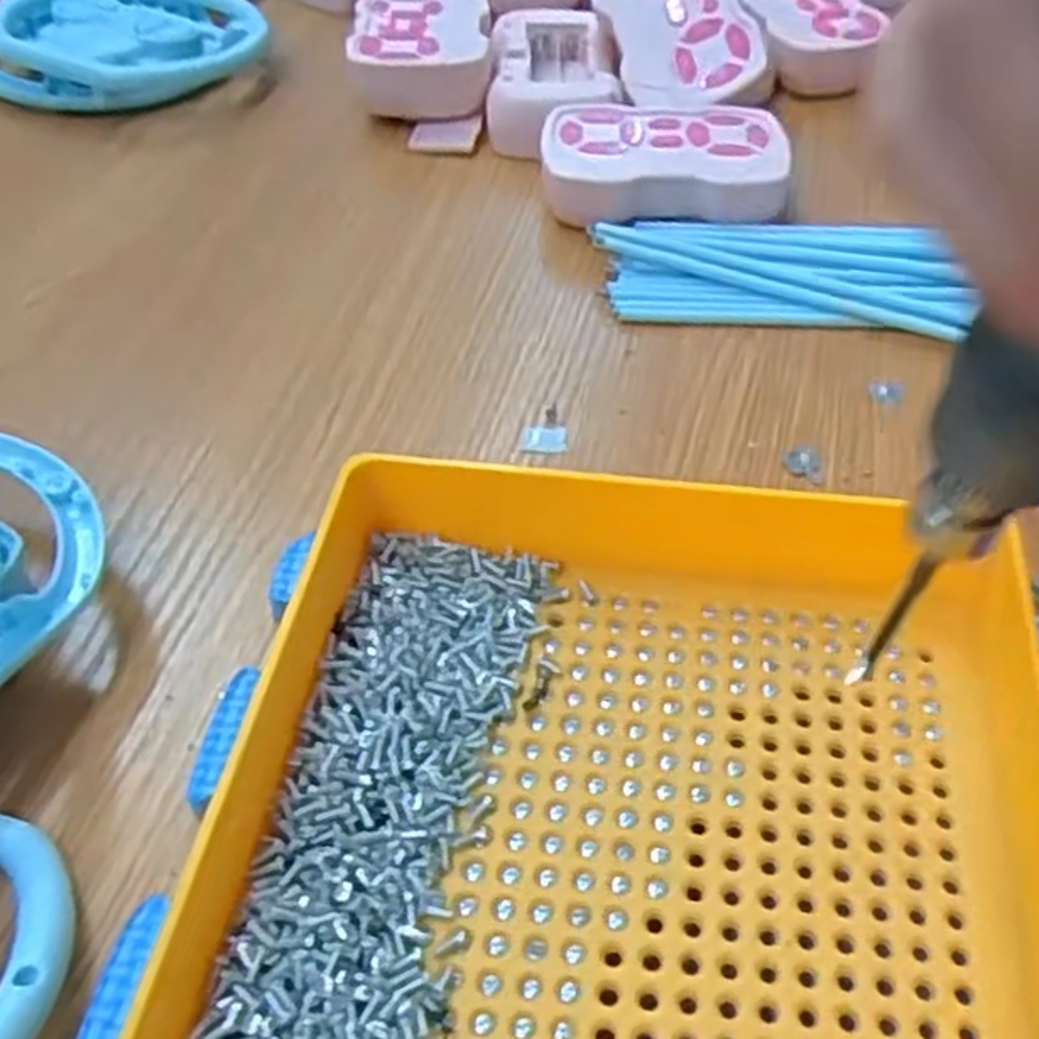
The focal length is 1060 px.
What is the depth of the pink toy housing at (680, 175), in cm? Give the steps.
Edges: (540, 167), (791, 167)
Real span ~ 9.1 cm
Span in the image = 791 - 540 = 251 px
Distance from the camera = focal length * real span / span in the image = 1060 * 9.1 / 251 = 38.4 cm
